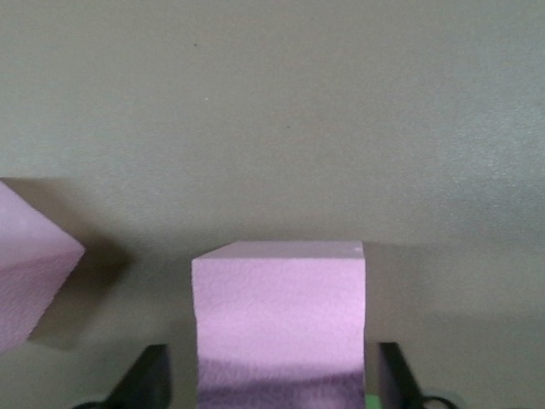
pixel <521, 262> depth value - 18.7 centimeters
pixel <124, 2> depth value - 21.7 centimeters
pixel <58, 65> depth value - 22.4 centimeters
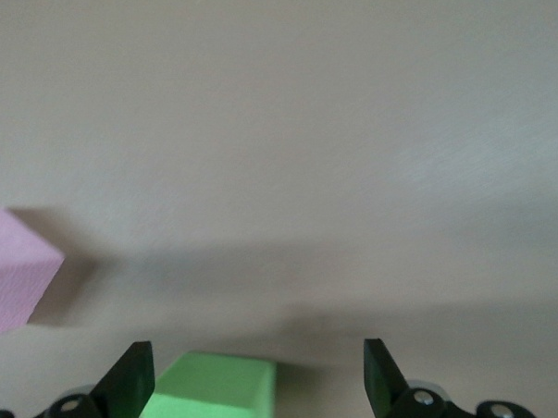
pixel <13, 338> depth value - 26.5 centimeters
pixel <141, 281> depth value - 24.8 centimeters
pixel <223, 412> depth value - 16.7 centimeters
